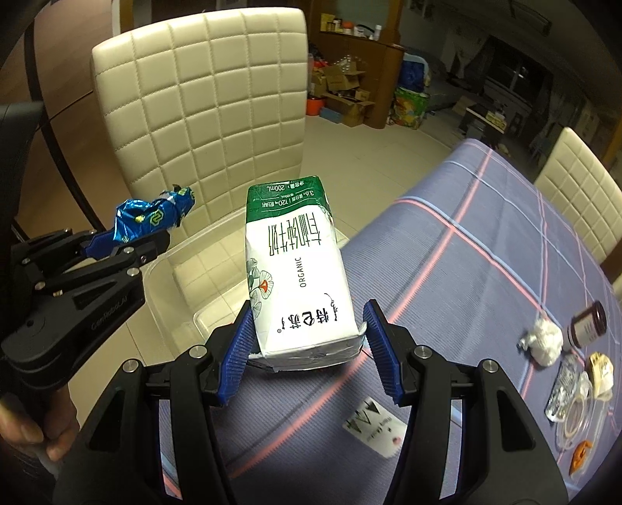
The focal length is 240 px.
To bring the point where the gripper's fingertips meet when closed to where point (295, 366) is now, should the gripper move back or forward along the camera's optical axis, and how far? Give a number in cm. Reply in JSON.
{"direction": "back", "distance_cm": 2.4}

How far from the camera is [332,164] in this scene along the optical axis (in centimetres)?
157.4

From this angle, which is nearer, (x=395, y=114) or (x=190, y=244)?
(x=190, y=244)

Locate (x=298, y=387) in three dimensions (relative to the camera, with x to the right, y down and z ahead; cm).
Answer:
(-0.7, 8.4, 12.9)

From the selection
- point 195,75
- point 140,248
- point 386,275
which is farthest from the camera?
point 195,75

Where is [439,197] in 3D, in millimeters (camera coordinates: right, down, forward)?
(156, -63, 255)

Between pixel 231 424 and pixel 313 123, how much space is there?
87.08 inches

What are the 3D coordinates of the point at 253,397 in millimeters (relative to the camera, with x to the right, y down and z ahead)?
(-34, 90, 122)

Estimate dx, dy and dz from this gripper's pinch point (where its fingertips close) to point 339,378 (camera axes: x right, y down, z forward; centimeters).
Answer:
(1.7, 4.5, 0.5)

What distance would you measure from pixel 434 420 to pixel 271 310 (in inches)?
2.97

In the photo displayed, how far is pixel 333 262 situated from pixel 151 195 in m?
0.381

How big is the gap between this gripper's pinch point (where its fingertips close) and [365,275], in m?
0.070

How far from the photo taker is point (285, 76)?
1.204ft

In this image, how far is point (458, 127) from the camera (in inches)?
99.03

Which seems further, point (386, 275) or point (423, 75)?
point (423, 75)

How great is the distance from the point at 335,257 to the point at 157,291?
1.121 feet

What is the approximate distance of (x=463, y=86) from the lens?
11.560 feet

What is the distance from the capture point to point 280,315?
97 mm

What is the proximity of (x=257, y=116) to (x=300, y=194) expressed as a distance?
359 mm

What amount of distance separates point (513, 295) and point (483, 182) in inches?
8.16

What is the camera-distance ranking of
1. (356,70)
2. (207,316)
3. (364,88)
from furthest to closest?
(364,88), (356,70), (207,316)

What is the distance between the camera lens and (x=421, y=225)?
222mm

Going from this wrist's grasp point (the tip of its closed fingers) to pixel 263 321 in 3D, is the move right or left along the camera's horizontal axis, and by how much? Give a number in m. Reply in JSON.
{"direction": "left", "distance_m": 0.021}

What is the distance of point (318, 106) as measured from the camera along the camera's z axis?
197.2 cm

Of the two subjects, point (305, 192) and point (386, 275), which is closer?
point (305, 192)

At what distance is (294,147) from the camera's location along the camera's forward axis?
1.673 ft

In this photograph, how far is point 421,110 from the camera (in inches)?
80.02
